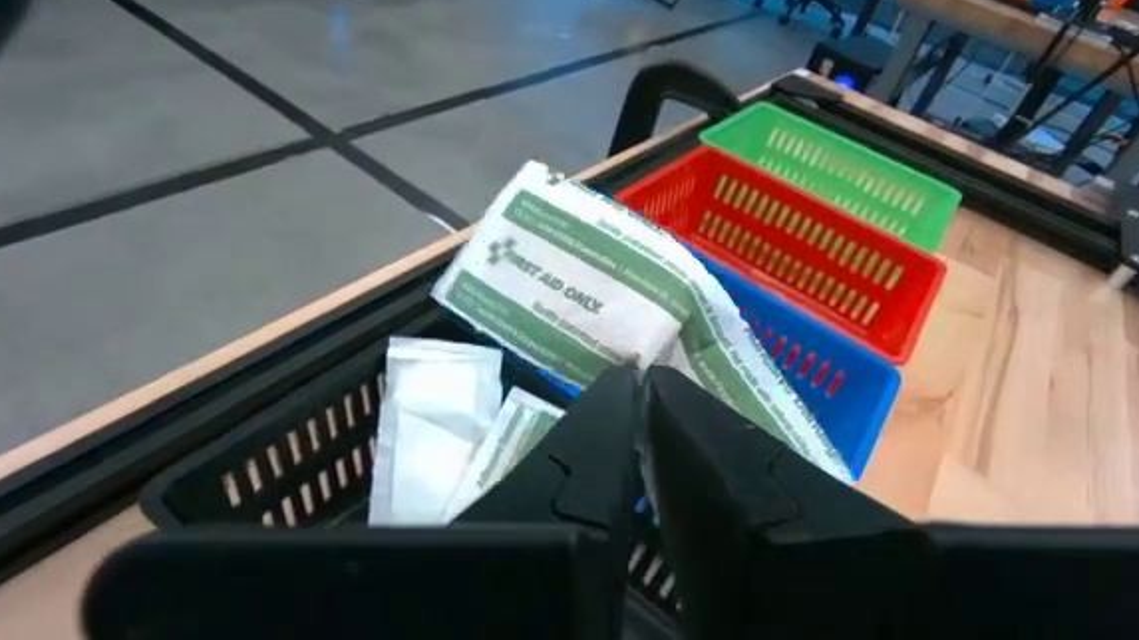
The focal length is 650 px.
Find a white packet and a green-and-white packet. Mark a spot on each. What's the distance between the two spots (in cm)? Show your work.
White packet: pixel (442, 398), depth ≈ 21.3 cm
Green-and-white packet: pixel (529, 418), depth ≈ 21.3 cm
Difference across the image ≈ 3.0 cm
Depth difference = 21.3 - 21.3 = 0.0 cm
Distance = sqrt(difference across the image^2 + depth difference^2) = sqrt(3.0^2 + 0.0^2) = 3.0 cm
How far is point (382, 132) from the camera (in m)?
2.148
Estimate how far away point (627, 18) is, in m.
3.654
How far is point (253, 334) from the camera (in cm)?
26.3
